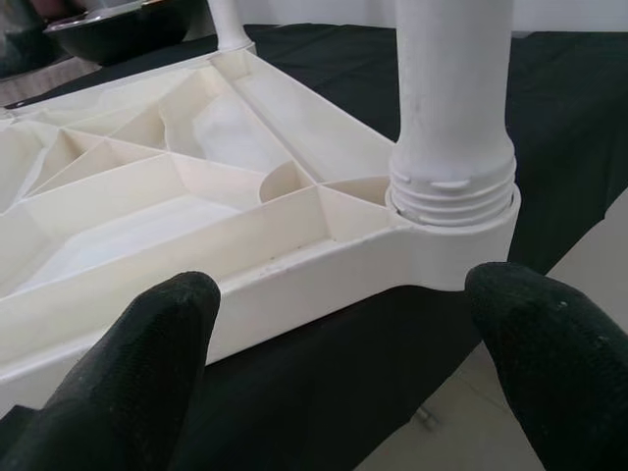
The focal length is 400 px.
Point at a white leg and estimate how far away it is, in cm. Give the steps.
Position in the image: (452, 164)
Edges: (401, 113), (503, 113)
Size in pixels = 503 - 401 = 102 px
Physical size ~ 3.9 cm
Depth = focal length * physical size / size in pixels = 400 * 3.9 / 102 = 15.3 cm
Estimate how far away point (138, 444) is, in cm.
6.0
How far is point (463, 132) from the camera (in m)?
0.155
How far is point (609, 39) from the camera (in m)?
0.427
